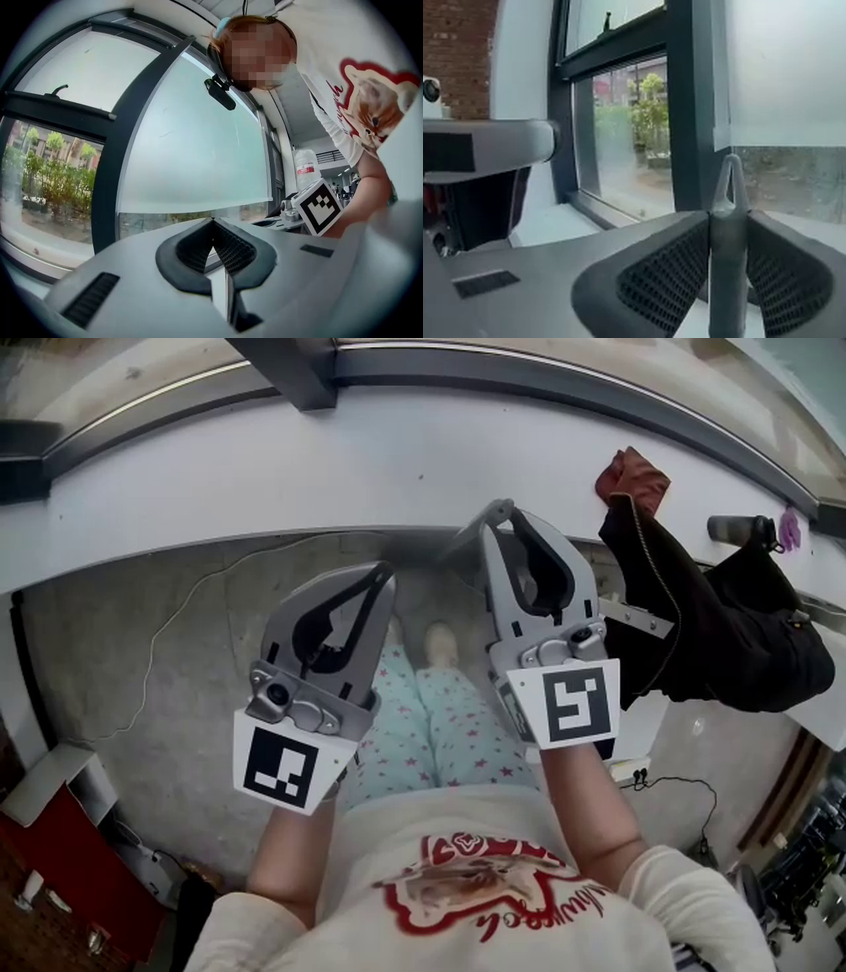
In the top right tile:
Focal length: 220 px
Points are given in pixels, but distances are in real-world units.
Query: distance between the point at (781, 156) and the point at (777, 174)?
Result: ~0.045 metres
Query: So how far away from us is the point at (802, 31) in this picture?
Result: ~0.296 metres
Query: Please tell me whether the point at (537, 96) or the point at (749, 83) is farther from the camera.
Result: the point at (537, 96)
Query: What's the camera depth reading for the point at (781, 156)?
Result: ~0.419 metres
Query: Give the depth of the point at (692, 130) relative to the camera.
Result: ~0.445 metres
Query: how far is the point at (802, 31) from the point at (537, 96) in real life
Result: ~1.216 metres
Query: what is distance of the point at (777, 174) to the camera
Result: ~0.440 metres
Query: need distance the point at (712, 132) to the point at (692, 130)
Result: ~0.051 metres
